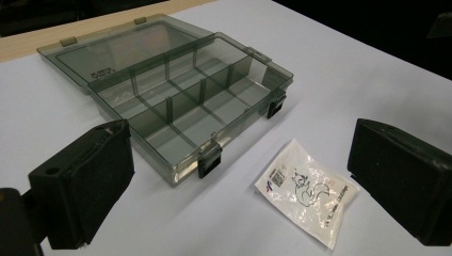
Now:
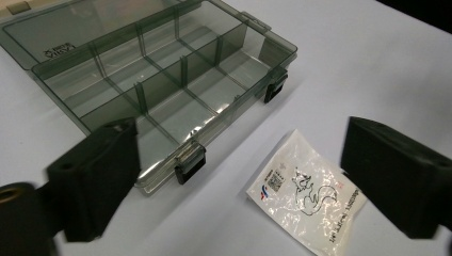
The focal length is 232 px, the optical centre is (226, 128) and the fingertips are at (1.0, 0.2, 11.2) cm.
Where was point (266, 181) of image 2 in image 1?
[271, 178]
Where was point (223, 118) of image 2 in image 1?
[235, 126]
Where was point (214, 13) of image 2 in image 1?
[225, 48]
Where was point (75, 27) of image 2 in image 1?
[112, 56]
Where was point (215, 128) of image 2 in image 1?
[229, 133]
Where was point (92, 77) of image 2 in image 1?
[126, 94]
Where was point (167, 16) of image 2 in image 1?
[188, 49]
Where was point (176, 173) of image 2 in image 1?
[198, 167]
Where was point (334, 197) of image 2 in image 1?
[327, 193]
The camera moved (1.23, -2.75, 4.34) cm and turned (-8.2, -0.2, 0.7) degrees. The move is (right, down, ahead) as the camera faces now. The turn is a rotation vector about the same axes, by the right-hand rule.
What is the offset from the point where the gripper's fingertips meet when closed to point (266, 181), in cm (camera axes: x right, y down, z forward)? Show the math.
Same point in image 1: (271, 178)
Lens distortion: small
Corrected for the turn = (271, 178) rotated by (8.2, 0.2, -0.7) degrees = (271, 144)
Disparity in y = 144 - 181 = -37 px
Pixels from centre = 144 - 128 = 16 px
Depth = (focal length * move down - pixels from centre * move ahead) / disparity = (232 * (-2.75) - 16 * 4.34) / (-37) = (-638 - 69.44) / (-37) = -707.44 / (-37) = 19.1 cm
Right of the camera = (x - centre x) * depth / focal length = (266 - 226) * 19.1 / 232 = 3.3 cm
Down from the camera = (y - centre y) * depth / focal length = (181 - 128) * 19.1 / 232 = 4.4 cm
Offset = (right, down, depth) - fingertips = (3.3, 4.4, 19.1) - (1.0, 0.2, 11.2) = (2.3, 4.2, 7.9) cm
Would the fingertips close on that exact spot? no
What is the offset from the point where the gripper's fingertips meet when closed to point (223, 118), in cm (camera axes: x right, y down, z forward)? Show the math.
Same point in image 1: (235, 126)
Lens distortion: small
Corrected for the turn = (235, 126) rotated by (8.2, 0.2, -0.7) degrees = (236, 92)
Disparity in y = 92 - 118 = -26 px
Pixels from centre = 92 - 128 = -36 px
Depth = (focal length * move down - pixels from centre * move ahead) / disparity = (232 * (-2.75) - (-36) * 4.34) / (-26) = (-638 - (-156.24)) / (-26) = -481.76 / (-26) = 18.5 cm
Right of the camera = (x - centre x) * depth / focal length = (223 - 226) * 18.5 / 232 = -0.2 cm
Down from the camera = (y - centre y) * depth / focal length = (118 - 128) * 18.5 / 232 = -0.8 cm
Offset = (right, down, depth) - fingertips = (-0.2, -0.8, 18.5) - (1.0, 0.2, 11.2) = (-1.2, -1.0, 7.3) cm
Would the fingertips close on that exact spot? no
